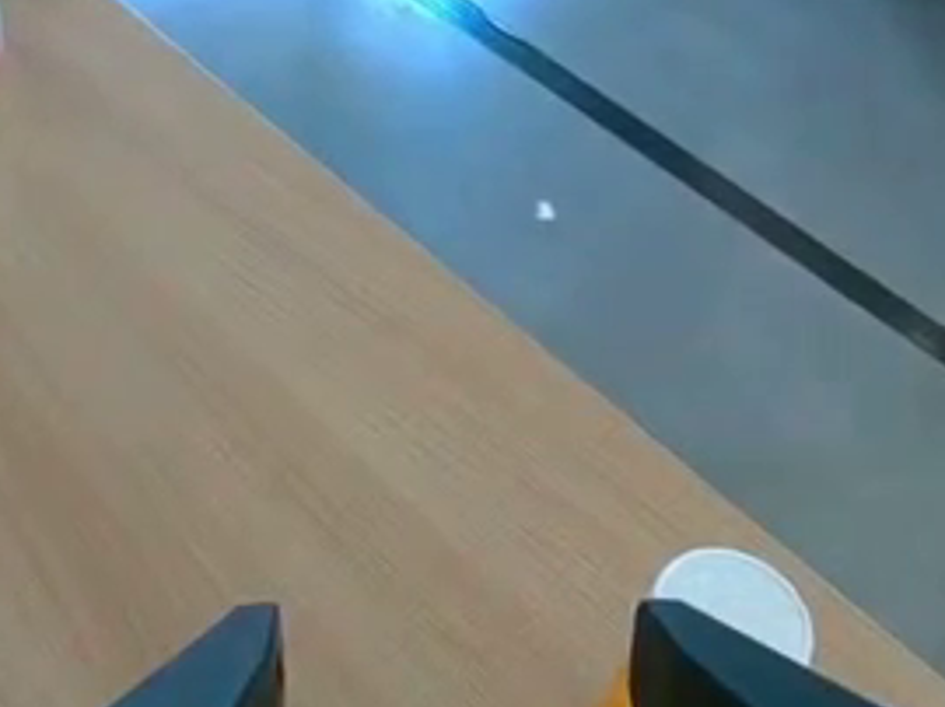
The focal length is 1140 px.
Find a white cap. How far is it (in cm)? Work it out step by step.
Pixel: (715, 579)
Endpoints: (672, 562), (809, 624)
Apparent span = sqrt((809 - 672)^2 + (624 - 562)^2) = 150 px
Physical span ≈ 2.3 cm
Depth = focal length * physical span / apparent span = 1140 * 2.3 / 150 = 17.5 cm
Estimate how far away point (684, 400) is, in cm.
154.4
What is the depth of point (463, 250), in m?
1.675
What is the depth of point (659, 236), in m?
1.731
